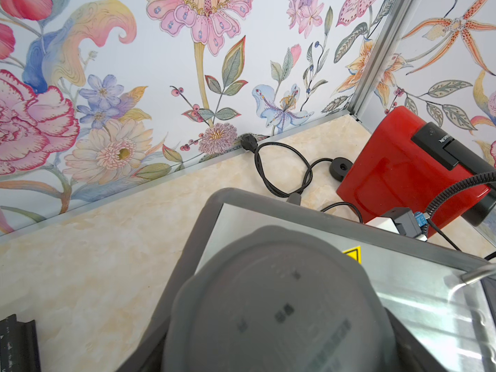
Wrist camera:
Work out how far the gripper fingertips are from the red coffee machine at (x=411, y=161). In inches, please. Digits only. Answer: 14.2
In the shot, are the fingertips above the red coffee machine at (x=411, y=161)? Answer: no
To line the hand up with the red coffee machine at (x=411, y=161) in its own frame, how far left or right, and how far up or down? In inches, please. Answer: right 8.2, down 1.7
